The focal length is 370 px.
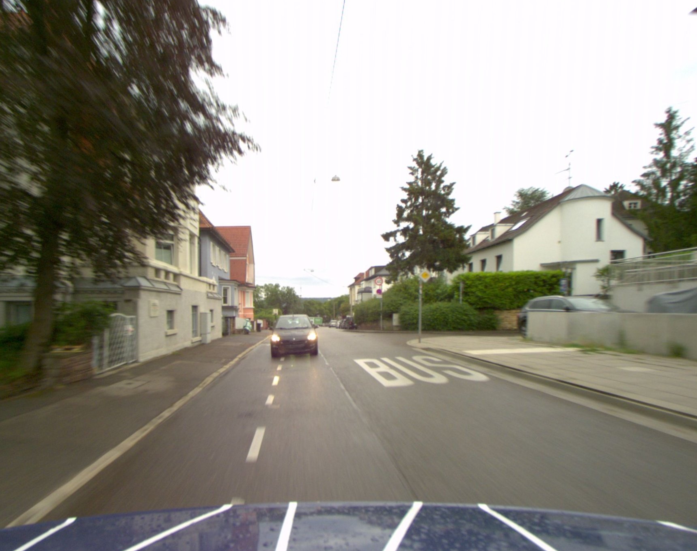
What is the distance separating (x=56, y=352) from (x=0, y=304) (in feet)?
14.8

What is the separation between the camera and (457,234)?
30.9 metres

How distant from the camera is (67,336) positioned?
642 centimetres

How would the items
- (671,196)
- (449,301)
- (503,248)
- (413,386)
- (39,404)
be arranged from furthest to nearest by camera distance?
(671,196) → (503,248) → (449,301) → (413,386) → (39,404)

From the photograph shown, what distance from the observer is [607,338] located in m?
11.3

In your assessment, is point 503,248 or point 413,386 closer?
point 413,386

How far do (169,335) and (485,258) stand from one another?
95.2ft

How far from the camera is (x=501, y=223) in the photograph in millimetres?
40415

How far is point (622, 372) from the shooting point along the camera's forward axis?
851cm

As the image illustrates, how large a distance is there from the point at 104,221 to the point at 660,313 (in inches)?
519

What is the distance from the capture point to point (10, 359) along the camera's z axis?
645 centimetres

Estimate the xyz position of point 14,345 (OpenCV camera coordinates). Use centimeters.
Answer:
(-683, 140, 648)

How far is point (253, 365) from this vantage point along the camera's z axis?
11.3m

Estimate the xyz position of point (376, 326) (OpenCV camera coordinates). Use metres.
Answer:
(1.93, 4.03, 28.97)

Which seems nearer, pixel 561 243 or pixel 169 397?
pixel 169 397

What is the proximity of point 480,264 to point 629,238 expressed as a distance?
393 inches

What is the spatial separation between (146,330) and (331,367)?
553 cm

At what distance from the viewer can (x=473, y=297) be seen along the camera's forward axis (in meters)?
24.6

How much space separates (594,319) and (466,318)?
12.3 metres

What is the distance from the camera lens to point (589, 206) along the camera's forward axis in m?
29.2

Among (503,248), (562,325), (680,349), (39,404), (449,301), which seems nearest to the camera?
(39,404)

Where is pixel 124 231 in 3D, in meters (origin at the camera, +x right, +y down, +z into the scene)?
(-4.03, -0.80, 6.19)

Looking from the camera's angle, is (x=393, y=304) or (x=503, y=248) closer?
(x=393, y=304)
